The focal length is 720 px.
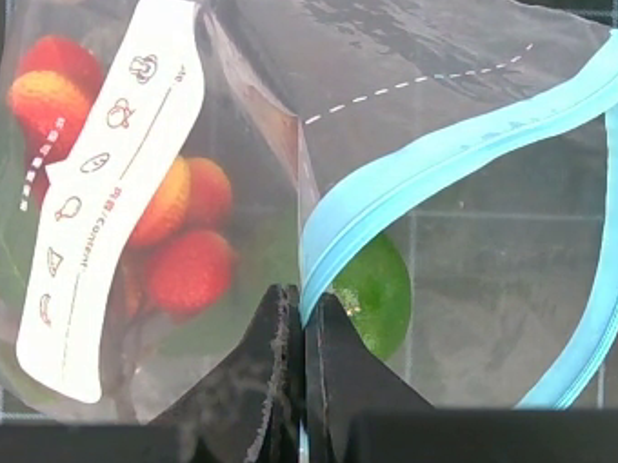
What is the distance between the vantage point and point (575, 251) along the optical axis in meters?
0.37

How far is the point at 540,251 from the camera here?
373mm

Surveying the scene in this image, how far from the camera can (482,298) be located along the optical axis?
37.3 centimetres

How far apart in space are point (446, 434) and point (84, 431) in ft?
0.06

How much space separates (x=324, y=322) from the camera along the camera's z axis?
12.2cm

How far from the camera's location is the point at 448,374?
0.37 m

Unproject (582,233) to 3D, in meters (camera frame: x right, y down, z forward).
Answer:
(0.144, 0.001, 0.373)

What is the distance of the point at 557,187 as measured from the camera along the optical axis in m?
0.37

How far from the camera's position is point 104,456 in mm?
34

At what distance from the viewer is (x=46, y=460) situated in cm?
3.4

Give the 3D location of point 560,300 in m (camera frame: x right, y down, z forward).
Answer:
(0.133, 0.036, 0.374)

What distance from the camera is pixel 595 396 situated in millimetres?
377

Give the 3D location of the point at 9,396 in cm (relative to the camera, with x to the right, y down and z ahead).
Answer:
(-15.1, 8.4, 36.3)
